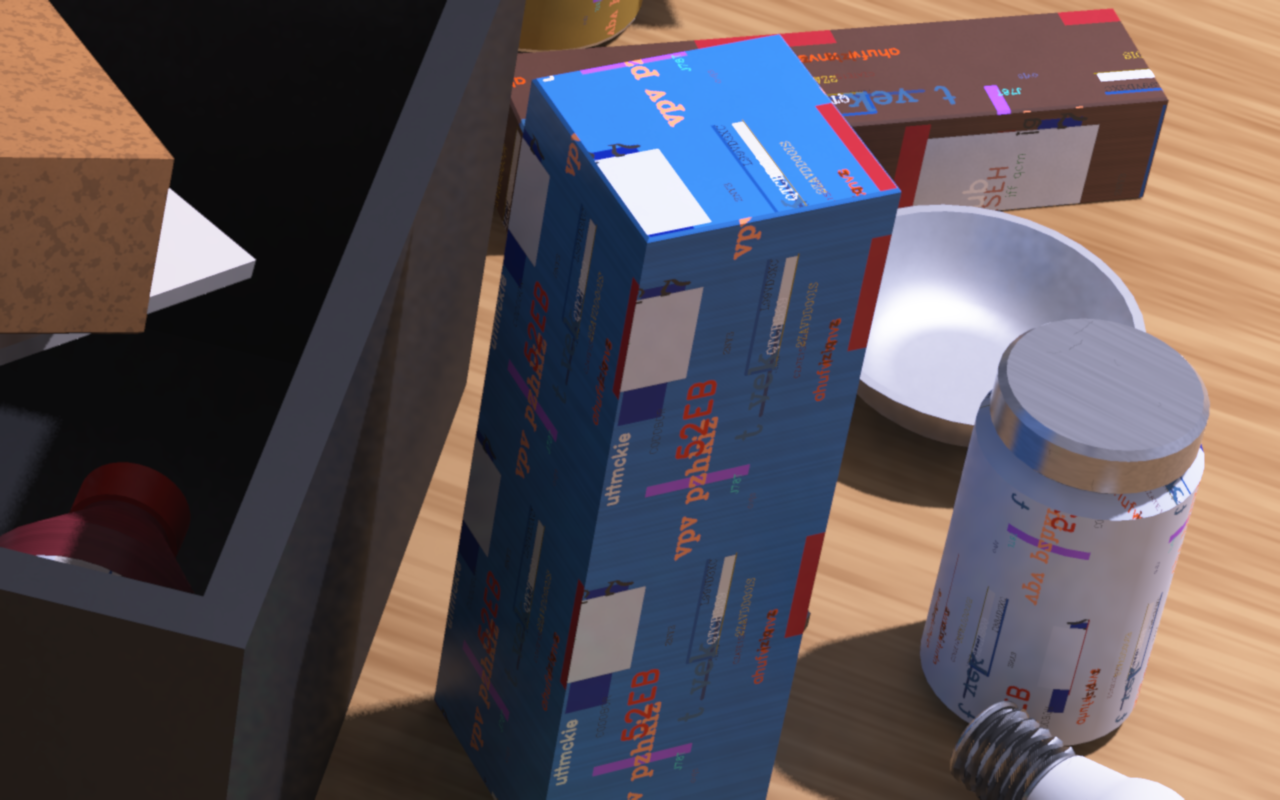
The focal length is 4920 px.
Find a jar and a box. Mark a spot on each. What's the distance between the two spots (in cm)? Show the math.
Jar: at (1067, 527), depth: about 125.6 cm
Box: at (661, 425), depth: about 116.5 cm
Gap across the image: about 10.7 cm
Depth gap = 125.6 - 116.5 = 9.1 cm
Straight-line distance = sqrt(gap across the image^2 + depth gap^2) = sqrt(10.7^2 + 9.1^2) = 14.0 cm
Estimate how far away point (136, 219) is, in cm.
114.2
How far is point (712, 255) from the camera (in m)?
1.134
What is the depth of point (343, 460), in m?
1.150
